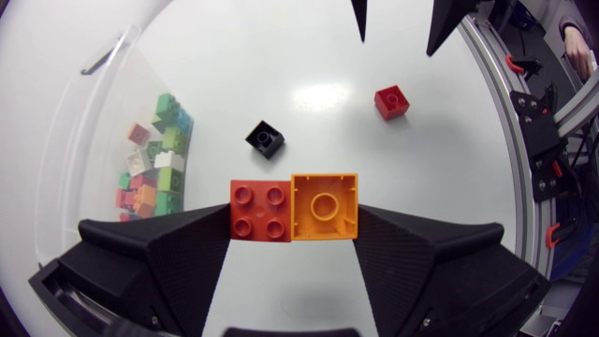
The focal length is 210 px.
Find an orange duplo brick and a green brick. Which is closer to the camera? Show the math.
Orange duplo brick: pixel (325, 192), depth ≈ 10.3 cm
Green brick: pixel (169, 176), depth ≈ 23.4 cm
Compare the depths: 10.3 < 23.4
Closer: orange duplo brick
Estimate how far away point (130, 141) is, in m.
0.167
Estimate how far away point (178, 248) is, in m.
0.055
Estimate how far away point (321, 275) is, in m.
0.195
